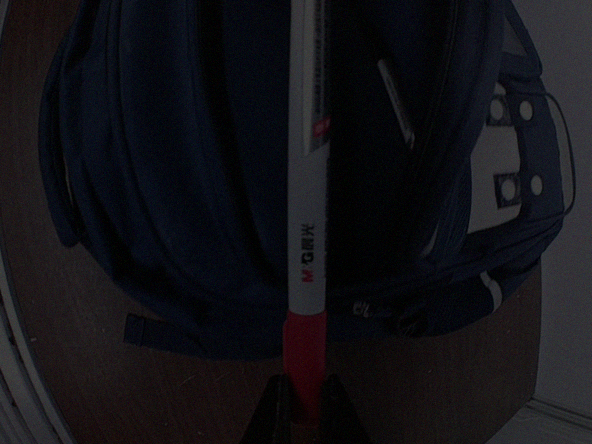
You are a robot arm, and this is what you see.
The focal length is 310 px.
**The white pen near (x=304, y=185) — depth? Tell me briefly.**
Somewhere near 7.3 cm.

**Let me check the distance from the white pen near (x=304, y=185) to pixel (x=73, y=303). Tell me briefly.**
I get 23.1 cm.

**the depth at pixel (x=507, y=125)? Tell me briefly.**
Depth: 18.8 cm.

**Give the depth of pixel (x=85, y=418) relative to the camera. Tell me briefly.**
About 19.1 cm.

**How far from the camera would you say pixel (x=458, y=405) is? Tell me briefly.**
It's about 35.6 cm away.

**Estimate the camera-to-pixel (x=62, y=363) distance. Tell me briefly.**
About 18.9 cm from the camera.

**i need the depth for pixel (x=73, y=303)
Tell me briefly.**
19.7 cm from the camera.

